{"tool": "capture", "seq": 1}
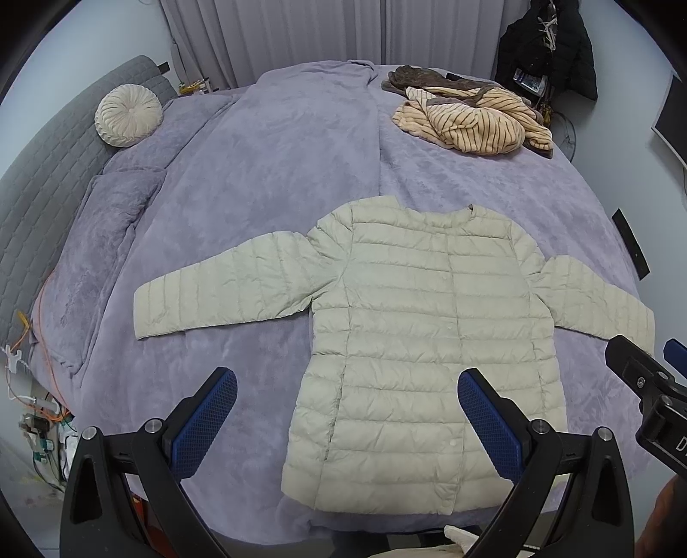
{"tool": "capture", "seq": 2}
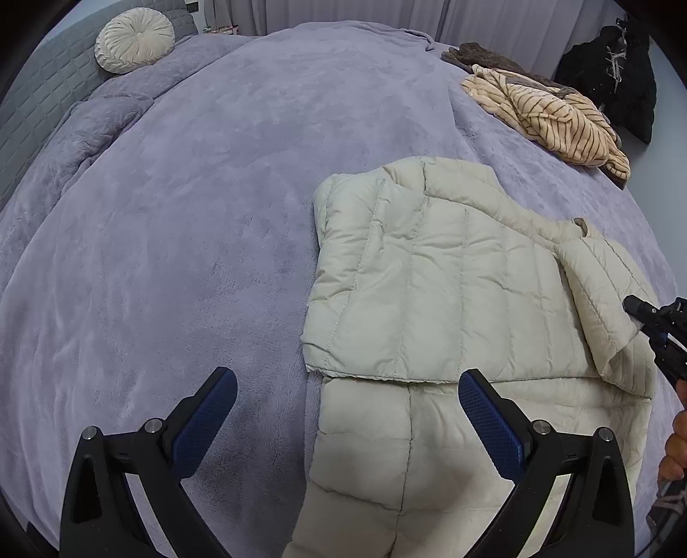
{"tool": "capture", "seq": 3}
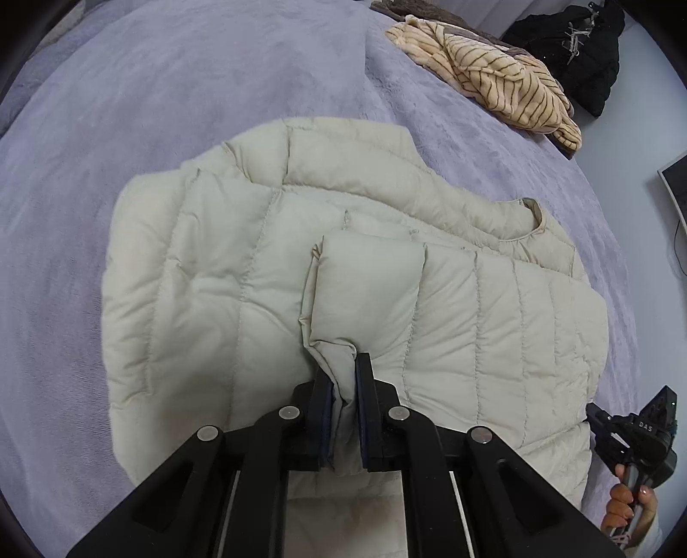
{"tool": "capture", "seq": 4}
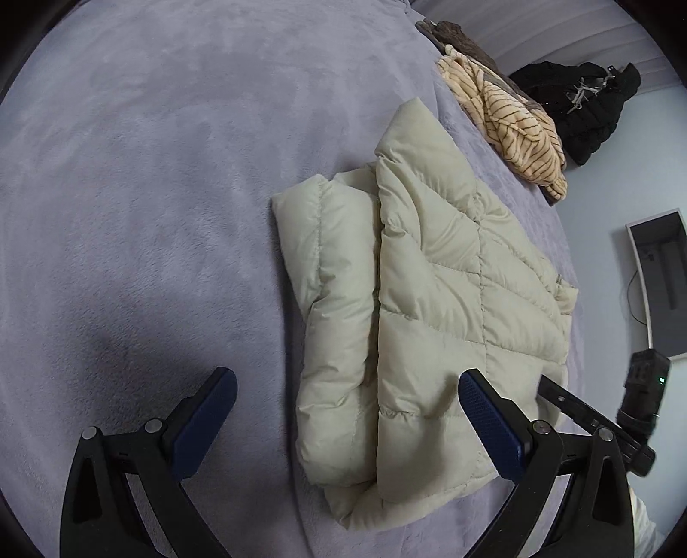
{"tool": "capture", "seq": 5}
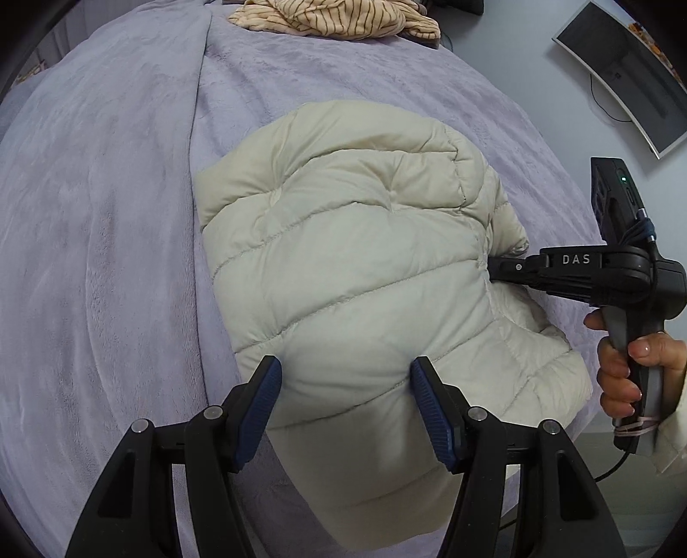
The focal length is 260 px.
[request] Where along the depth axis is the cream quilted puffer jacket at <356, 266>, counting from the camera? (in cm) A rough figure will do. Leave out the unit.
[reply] 11
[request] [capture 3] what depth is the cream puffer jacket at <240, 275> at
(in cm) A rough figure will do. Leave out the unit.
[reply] 12
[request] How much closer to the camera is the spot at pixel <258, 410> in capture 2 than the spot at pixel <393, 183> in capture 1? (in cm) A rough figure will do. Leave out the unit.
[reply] 41
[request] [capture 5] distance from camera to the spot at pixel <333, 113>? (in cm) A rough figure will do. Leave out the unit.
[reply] 14
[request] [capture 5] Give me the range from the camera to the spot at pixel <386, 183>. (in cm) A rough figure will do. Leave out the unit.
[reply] 14
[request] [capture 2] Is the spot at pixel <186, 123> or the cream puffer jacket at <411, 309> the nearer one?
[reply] cream puffer jacket at <411, 309>
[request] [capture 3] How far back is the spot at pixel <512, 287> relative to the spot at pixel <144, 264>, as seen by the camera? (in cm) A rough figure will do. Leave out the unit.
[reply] 6
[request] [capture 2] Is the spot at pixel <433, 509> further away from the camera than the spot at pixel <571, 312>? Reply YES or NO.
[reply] NO
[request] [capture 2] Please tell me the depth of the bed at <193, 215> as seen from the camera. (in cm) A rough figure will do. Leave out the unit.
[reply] 22
